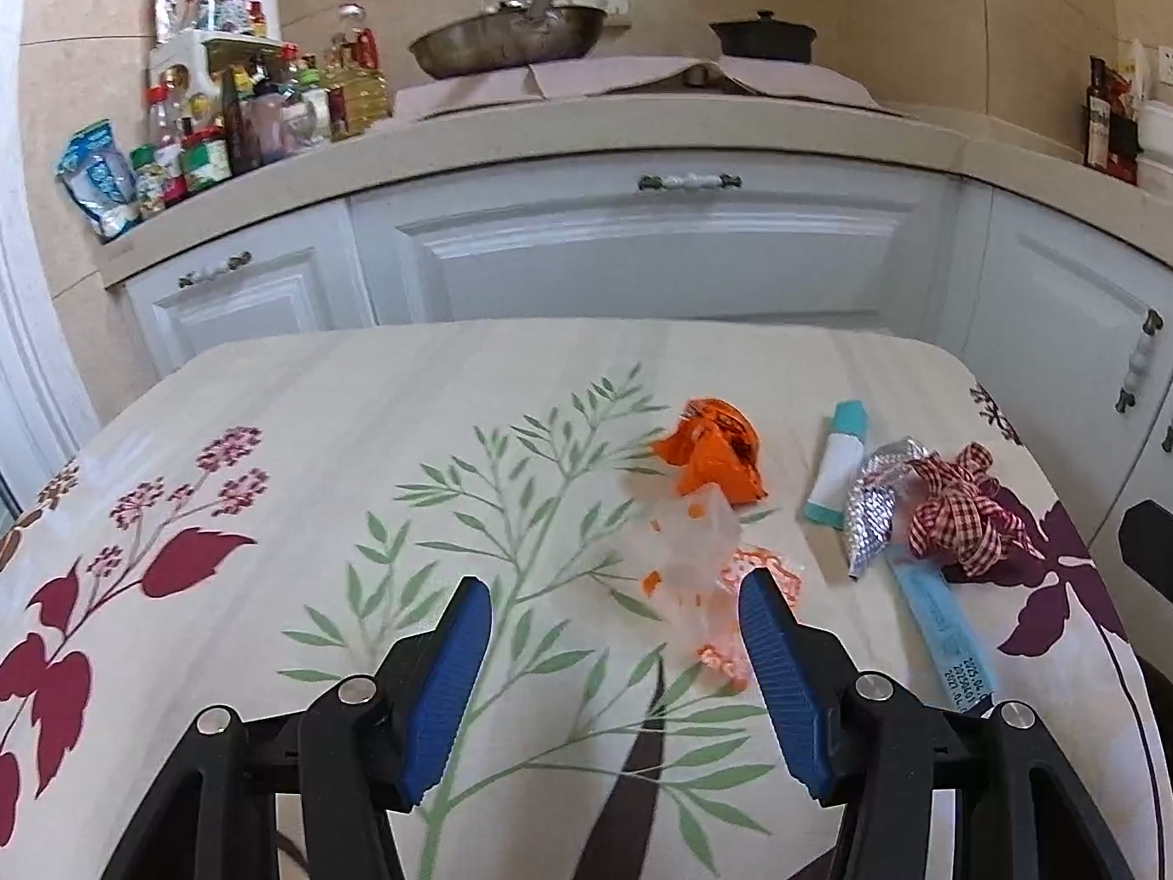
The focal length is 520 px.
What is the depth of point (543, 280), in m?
0.586
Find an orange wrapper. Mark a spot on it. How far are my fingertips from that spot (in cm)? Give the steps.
Where the fingertips would meet: at (612, 591), depth ≈ 13.1 cm
Orange wrapper: at (713, 442), depth ≈ 20.1 cm
Forward = object depth - fingertip depth = 20.1 - 13.1 = 7.0 cm
Right of the fingertips ≈ 3.9 cm
Down from the fingertips ≈ -4.0 cm
Straight-line distance = sqrt(forward^2 + right^2 + down^2) = sqrt(7.0^2 + 3.9^2 + (-4.0)^2) = 9.0 cm
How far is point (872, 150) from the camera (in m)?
0.504
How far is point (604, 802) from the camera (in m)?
0.125
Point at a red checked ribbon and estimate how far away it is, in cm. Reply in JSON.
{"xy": [958, 520], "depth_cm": 16.2}
